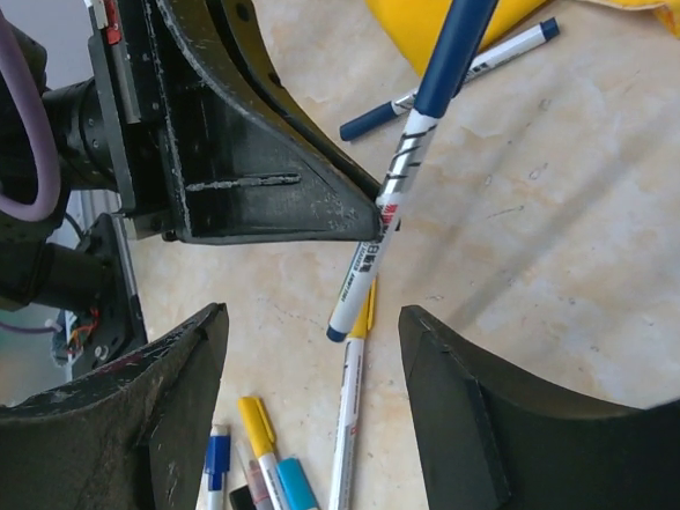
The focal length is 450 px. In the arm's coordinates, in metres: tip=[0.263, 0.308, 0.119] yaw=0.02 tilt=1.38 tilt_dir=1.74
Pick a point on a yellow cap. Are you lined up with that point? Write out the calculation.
Yellow cap: at (258, 426)
Where the gripper would land if lowered vertically: (446, 371)
Offset right in the image ≈ -0.125 m
Offset up in the image ≈ -0.018 m
Image right, in the arm's axes = (cos(yaw), sin(yaw)) = (cos(0.02), sin(0.02)) = (1.000, 0.020)
Image up, in the arm's axes = (-sin(yaw), cos(yaw)) = (-0.020, 1.000)
Move = offset right × image right + offset up × image up = -0.125 × (1.000, 0.020) + (-0.018) × (-0.020, 1.000) = (-0.125, -0.020) m
New position = tip + move = (0.263, 0.308) + (-0.125, -0.020) = (0.138, 0.288) m
Distance to move = √((-0.125)² + (-0.020)²) = 0.127 m
Lined up (within 0.02 m)? 0.127 ≥ 0.02, so no
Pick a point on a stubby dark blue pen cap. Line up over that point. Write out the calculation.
Stubby dark blue pen cap: at (437, 85)
Where the gripper would land if lowered vertically: (446, 371)
Offset right in the image ≈ 0.056 m
Offset up in the image ≈ 0.060 m
Image right, in the arm's axes = (cos(yaw), sin(yaw)) = (cos(0.02), sin(0.02)) = (1.000, 0.020)
Image up, in the arm's axes = (-sin(yaw), cos(yaw)) = (-0.020, 1.000)
Move = offset right × image right + offset up × image up = 0.056 × (1.000, 0.020) + 0.060 × (-0.020, 1.000) = (0.055, 0.061) m
New position = tip + move = (0.263, 0.308) + (0.055, 0.061) = (0.318, 0.369) m
Distance to move = √(0.055² + 0.061²) = 0.082 m
Lined up already (within 0.02 m)? 0.082 ≥ 0.02, so no
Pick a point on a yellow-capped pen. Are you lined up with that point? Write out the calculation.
Yellow-capped pen: at (342, 471)
Where the gripper would land if lowered vertically: (446, 371)
Offset right in the image ≈ -0.061 m
Offset up in the image ≈ -0.044 m
Image right, in the arm's axes = (cos(yaw), sin(yaw)) = (cos(0.02), sin(0.02)) = (1.000, 0.020)
Image up, in the arm's axes = (-sin(yaw), cos(yaw)) = (-0.020, 1.000)
Move = offset right × image right + offset up × image up = -0.061 × (1.000, 0.020) + (-0.044) × (-0.020, 1.000) = (-0.060, -0.045) m
New position = tip + move = (0.263, 0.308) + (-0.060, -0.045) = (0.203, 0.263) m
Distance to move = √((-0.060)² + (-0.045)²) = 0.075 m
Lined up (within 0.02 m)? 0.075 ≥ 0.02, so no
